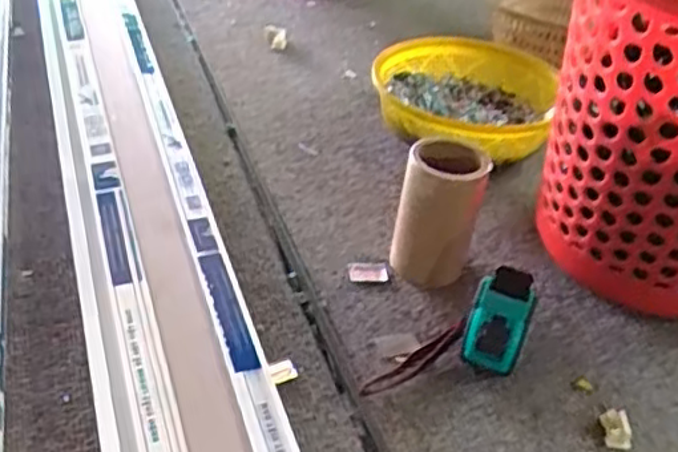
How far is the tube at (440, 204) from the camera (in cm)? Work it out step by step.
Edge pixels: (456, 140), (417, 287)
Actual size ≈ 11.5 cm
Size in pixels = √((456 - 417)² + (287 - 140)²) = 152 px
Focal length ≈ 770 px
Distance = focal length × actual size / size in pixels = 770 × 11.5 / 152 = 58.3 cm
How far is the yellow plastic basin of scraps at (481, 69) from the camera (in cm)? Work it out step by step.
Edge pixels: (370, 69), (552, 116)
Actual size ≈ 18.9 cm
Size in pixels = √((552 - 370)² + (116 - 69)²) = 188 px
Distance = focal length × actual size / size in pixels = 770 × 18.9 / 188 = 77.4 cm
